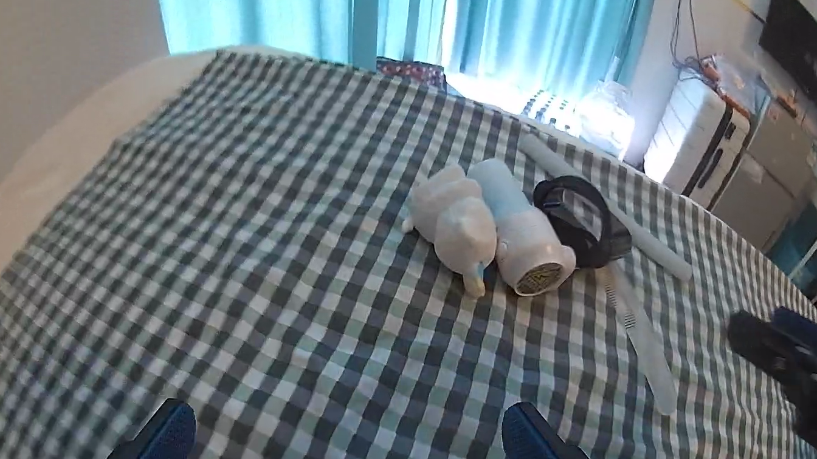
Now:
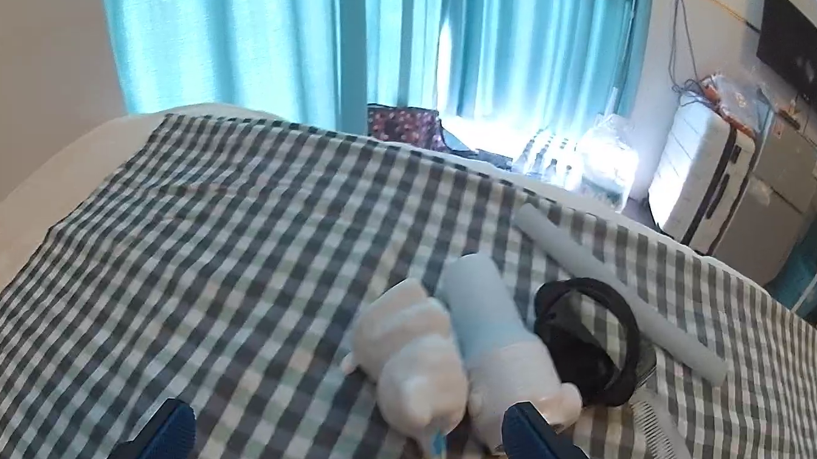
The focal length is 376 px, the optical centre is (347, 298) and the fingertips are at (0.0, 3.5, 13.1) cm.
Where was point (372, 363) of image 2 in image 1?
[427, 219]
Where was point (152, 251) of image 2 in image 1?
[228, 154]
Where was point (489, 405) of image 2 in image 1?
[510, 252]
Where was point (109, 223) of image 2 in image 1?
[179, 135]
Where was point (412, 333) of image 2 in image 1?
[457, 195]
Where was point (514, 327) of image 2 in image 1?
[524, 203]
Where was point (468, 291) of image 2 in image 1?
[490, 180]
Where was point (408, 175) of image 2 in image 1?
[437, 107]
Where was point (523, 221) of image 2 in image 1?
[526, 146]
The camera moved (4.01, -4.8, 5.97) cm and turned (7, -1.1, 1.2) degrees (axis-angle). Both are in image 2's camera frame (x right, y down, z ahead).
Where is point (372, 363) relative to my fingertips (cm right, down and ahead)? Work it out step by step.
In image 1: (427, 219)
Lens distortion: small
Corrected for the turn = (427, 219) rotated by (-7, 1.1, -1.2) degrees = (432, 264)
Shift in y = 264 - 363 = -99 px
Pixels from centre = 264 - 298 = -34 px
Depth = (focal length · move down - pixels from centre · move ahead) / shift = (376 · (-4.8) - (-34) · 5.97) / (-99) = (-1804.8 - (-202.98)) / (-99) = -1601.82 / (-99) = 16.2 cm
Right of the camera = (x - centre x) · depth / focal length = (372 - 347) · 16.2 / 376 = 1.1 cm
Down from the camera = (y - centre y) · depth / focal length = (363 - 298) · 16.2 / 376 = 2.8 cm
From the fingertips = (right, down, depth) - fingertips = (1.1, 2.8, 16.2) - (0.0, 3.5, 13.1) = (1.1, -0.7, 3.1) cm
Would closing now pinch that exact spot? no
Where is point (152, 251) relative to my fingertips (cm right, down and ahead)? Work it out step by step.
In image 1: (228, 154)
Lens distortion: too large to triangulate
Estimated depth ≈ 23.2 cm
Right of the camera ≈ -13.3 cm
Down from the camera ≈ -3.2 cm
From the fingertips = (right, down, depth) - fingertips = (-13.3, -3.2, 23.2) - (0.0, 3.5, 13.1) = (-13.3, -6.7, 10.1) cm
Would closing now pinch that exact spot? no
